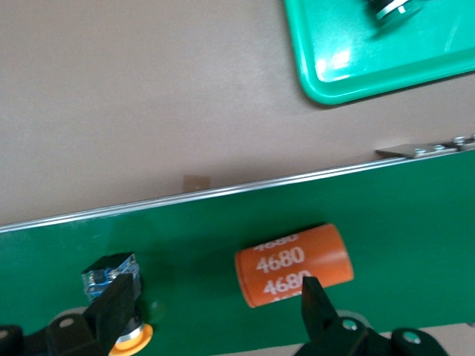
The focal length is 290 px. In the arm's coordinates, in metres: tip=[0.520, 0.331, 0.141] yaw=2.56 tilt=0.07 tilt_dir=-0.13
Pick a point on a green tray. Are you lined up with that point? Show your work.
Green tray: pixel (349, 61)
Spot straight below the gripper: (231, 235)
Gap right in the picture ~ 0.112 m
Gap up in the picture ~ 0.154 m
Picture right, in the arm's axes = (cos(yaw), sin(yaw)) = (cos(2.56), sin(2.56)) = (-0.836, 0.549)
Picture up, in the arm's axes = (-sin(yaw), cos(yaw)) = (-0.549, -0.836)
Move = gap right * picture right + gap up * picture up = 0.112 * (-0.836, 0.549) + 0.154 * (-0.549, -0.836) = (-0.178, -0.067) m
Goal = tip + move = (0.520, 0.331) + (-0.178, -0.067) = (0.342, 0.264) m
Length of the move = sqrt((-0.178)**2 + (-0.067)**2) = 0.190 m
Lined up (within 0.02 m)? 0.190 >= 0.02, so no
